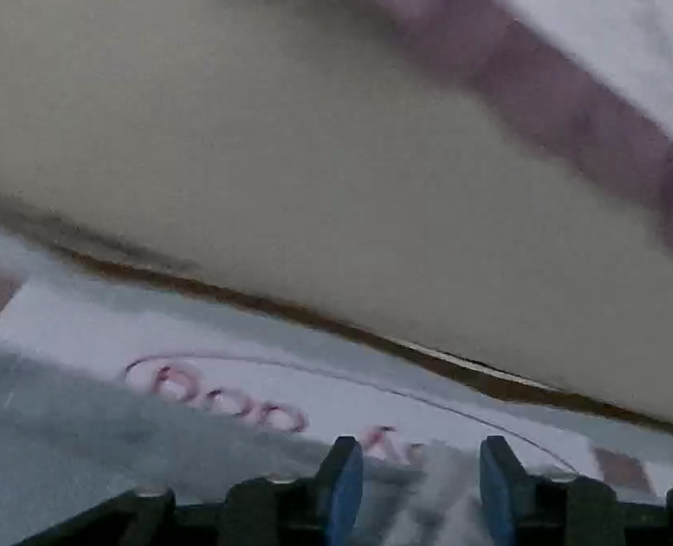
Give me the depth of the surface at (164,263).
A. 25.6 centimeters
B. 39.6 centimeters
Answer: B.
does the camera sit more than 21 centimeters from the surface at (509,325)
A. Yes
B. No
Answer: A.
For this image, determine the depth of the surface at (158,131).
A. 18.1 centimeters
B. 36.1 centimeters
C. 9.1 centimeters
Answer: B.
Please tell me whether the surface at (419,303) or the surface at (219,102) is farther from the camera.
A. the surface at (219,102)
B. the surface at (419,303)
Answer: B.
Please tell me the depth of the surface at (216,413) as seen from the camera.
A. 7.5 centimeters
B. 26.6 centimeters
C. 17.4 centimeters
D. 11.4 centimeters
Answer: B.
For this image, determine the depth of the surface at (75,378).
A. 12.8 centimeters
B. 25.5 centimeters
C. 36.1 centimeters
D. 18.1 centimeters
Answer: B.
